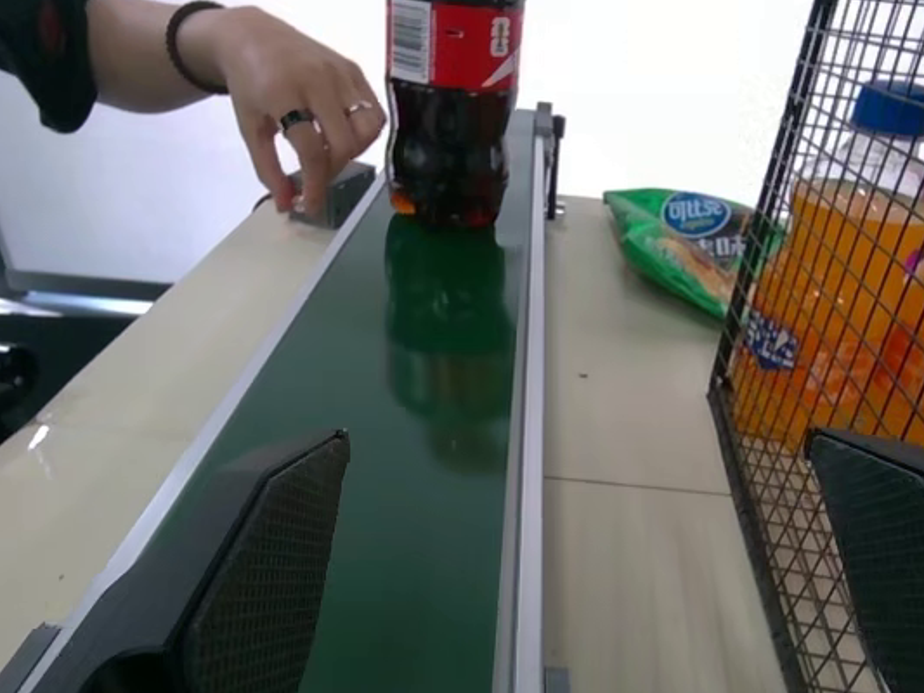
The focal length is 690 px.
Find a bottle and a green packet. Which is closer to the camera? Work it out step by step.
Bottle: pixel (456, 94), depth ≈ 29.8 cm
Green packet: pixel (690, 243), depth ≈ 47.1 cm
Compare the depths: 29.8 < 47.1
Answer: bottle
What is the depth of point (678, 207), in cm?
50.5
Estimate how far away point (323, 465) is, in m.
0.092
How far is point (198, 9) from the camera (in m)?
0.444
